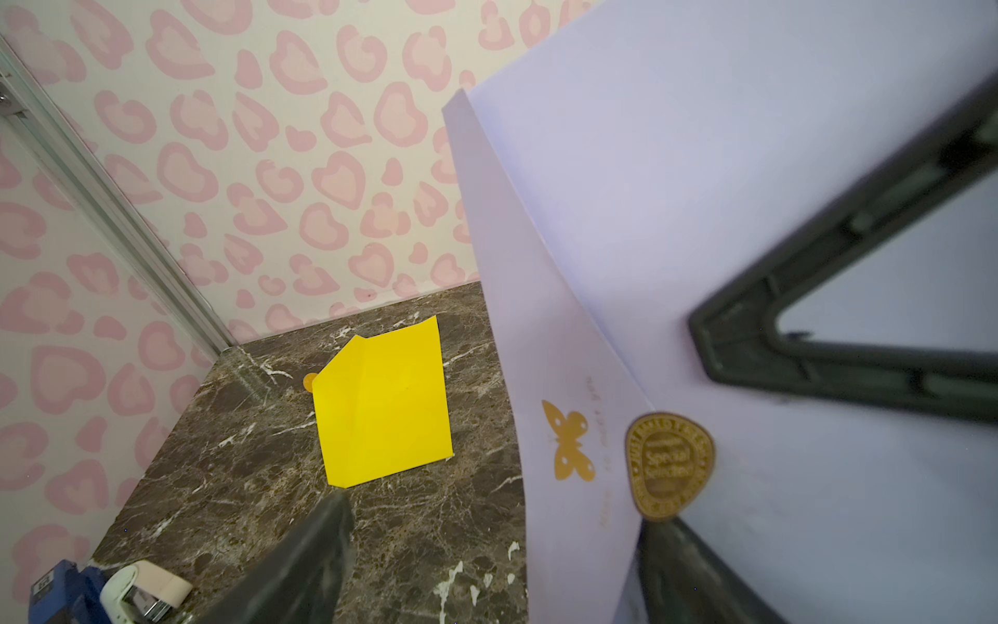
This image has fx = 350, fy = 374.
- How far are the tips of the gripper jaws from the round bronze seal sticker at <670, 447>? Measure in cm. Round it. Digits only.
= 5
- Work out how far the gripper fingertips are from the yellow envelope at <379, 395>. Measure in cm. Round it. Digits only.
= 36
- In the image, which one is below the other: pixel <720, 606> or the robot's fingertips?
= pixel <720, 606>
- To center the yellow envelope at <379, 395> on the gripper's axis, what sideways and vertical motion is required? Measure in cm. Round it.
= left 13, down 19
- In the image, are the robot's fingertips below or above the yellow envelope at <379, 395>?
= below
